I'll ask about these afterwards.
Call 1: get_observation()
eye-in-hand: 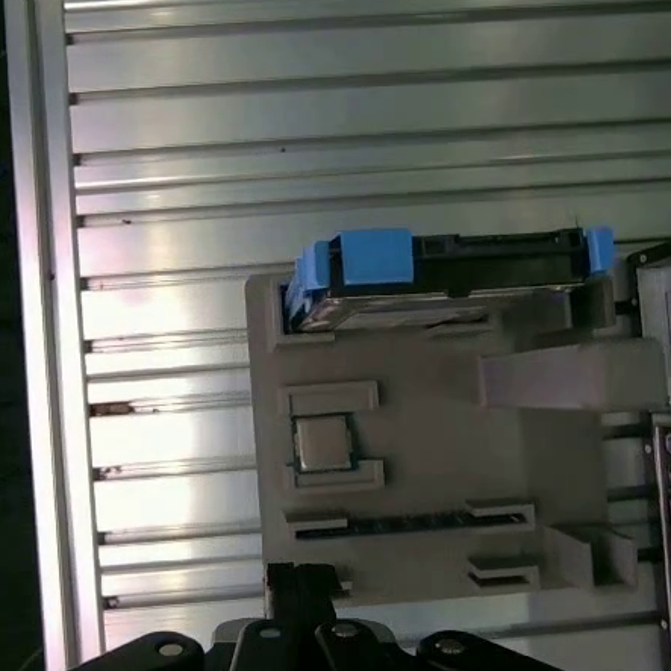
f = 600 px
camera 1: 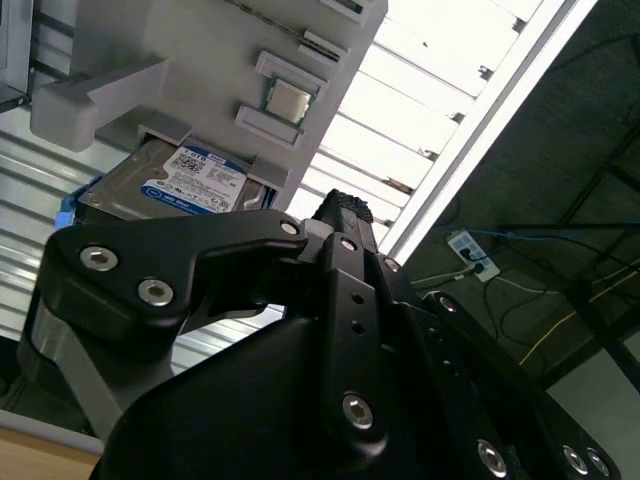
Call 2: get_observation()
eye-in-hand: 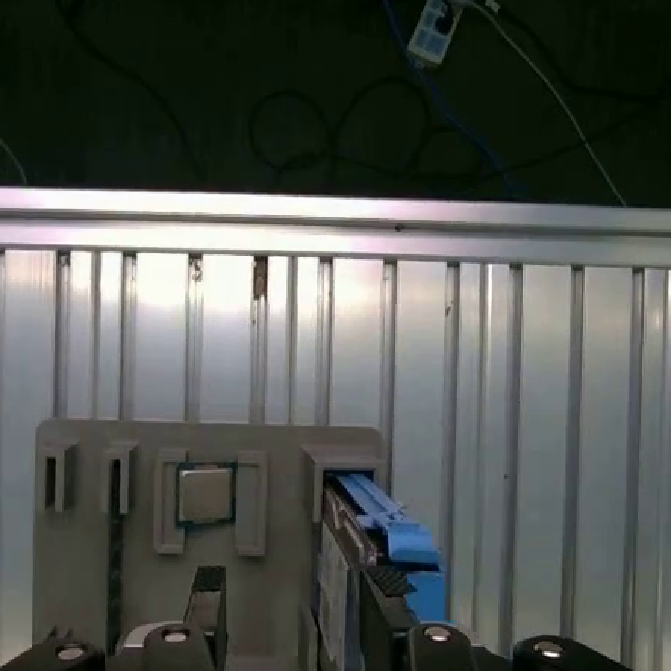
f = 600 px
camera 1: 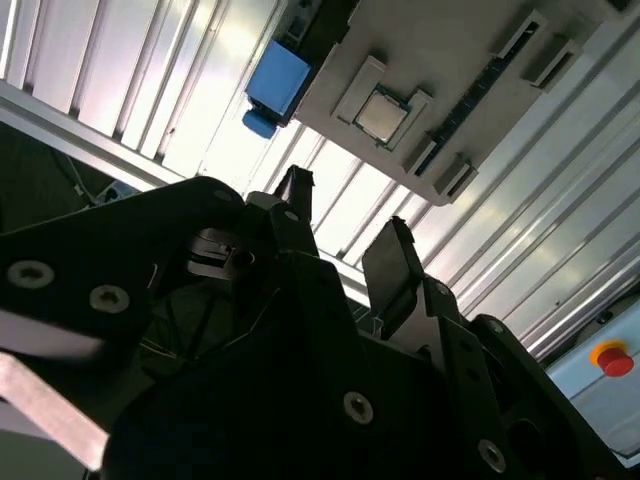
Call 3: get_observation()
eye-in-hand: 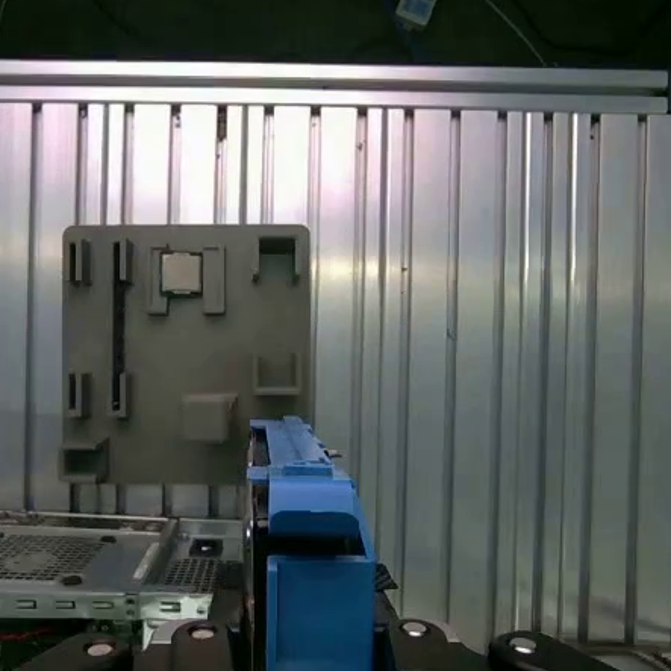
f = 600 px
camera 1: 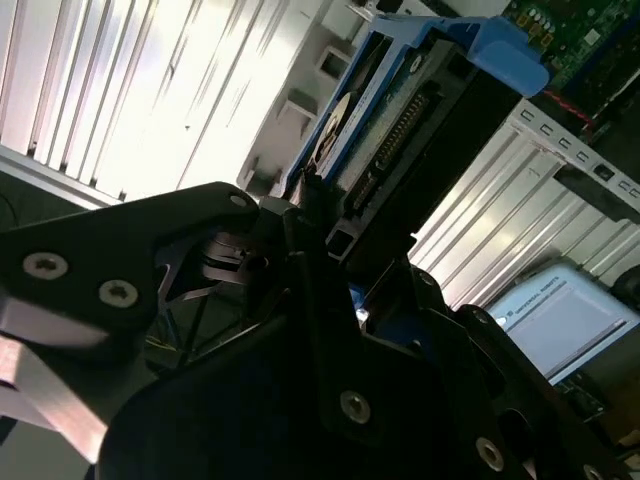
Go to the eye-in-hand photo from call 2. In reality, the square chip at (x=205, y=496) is 3.2 cm wide.
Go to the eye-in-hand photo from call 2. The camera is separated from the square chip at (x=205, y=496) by 35.1 cm.
